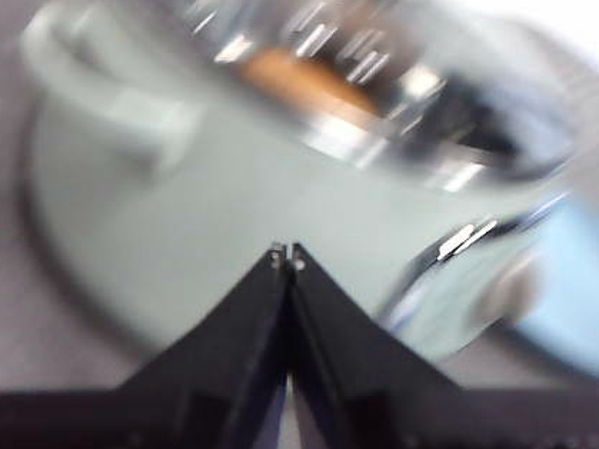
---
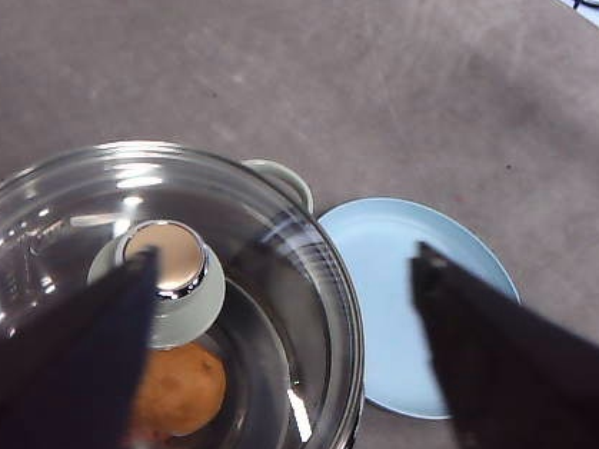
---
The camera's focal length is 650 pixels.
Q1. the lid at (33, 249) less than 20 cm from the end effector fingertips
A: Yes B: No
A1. B

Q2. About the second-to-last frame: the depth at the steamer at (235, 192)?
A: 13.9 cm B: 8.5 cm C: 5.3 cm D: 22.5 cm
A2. D

